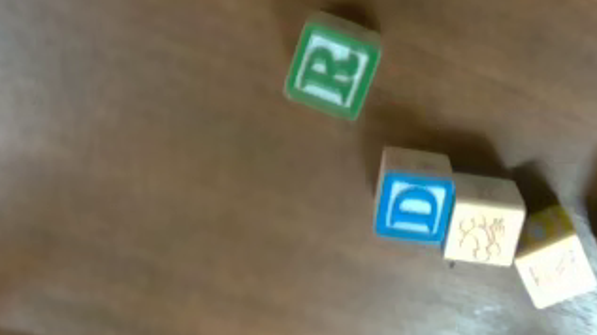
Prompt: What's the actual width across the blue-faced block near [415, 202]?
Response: Approx. 3.2 cm

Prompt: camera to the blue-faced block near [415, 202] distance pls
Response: Approx. 25.4 cm

